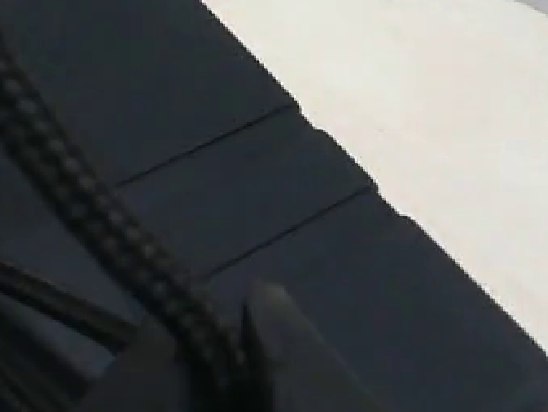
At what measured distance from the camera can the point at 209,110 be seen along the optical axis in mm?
246

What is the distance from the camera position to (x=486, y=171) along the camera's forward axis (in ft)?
1.151

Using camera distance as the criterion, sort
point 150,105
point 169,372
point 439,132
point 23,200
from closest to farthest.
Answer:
point 169,372 < point 23,200 < point 150,105 < point 439,132

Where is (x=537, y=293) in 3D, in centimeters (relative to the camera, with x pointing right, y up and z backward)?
(9.8, -3.2, -31.3)

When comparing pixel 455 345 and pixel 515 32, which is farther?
pixel 515 32

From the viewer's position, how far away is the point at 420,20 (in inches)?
16.18

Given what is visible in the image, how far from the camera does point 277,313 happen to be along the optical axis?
0.107 metres

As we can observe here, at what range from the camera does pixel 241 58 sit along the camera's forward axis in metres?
0.262

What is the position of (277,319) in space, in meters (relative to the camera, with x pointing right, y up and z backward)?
(0.000, -0.015, -0.104)

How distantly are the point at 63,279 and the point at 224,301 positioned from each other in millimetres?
41

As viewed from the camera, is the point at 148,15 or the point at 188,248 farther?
the point at 148,15

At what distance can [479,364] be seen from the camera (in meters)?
0.208

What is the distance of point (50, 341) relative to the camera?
0.186m

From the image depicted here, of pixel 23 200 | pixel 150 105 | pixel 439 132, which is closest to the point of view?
pixel 23 200

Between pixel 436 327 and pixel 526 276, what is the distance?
11.9cm

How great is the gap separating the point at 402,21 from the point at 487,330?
23.1 centimetres

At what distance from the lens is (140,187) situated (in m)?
0.224

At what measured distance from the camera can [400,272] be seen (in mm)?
221

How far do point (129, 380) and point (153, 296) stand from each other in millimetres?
12

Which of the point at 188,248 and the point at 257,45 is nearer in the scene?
the point at 188,248

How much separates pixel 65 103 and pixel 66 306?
7.7 cm

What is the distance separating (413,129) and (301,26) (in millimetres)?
81

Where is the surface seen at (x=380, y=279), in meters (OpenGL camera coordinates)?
(0.028, -0.019, -0.218)
